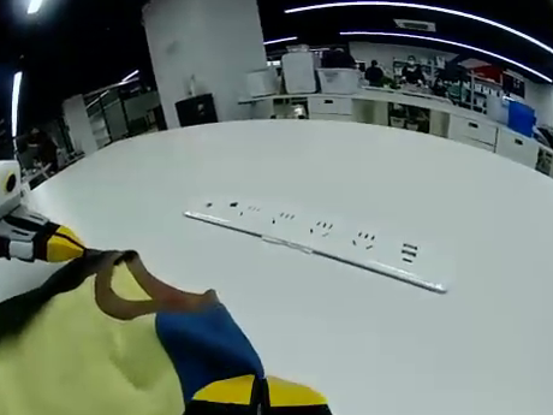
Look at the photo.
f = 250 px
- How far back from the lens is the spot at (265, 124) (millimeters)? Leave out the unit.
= 814
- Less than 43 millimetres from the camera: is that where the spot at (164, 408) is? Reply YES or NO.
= NO.
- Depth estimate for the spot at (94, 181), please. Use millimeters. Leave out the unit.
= 611
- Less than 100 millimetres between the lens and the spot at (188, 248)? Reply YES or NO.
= NO.
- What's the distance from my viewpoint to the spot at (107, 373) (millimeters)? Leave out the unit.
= 112
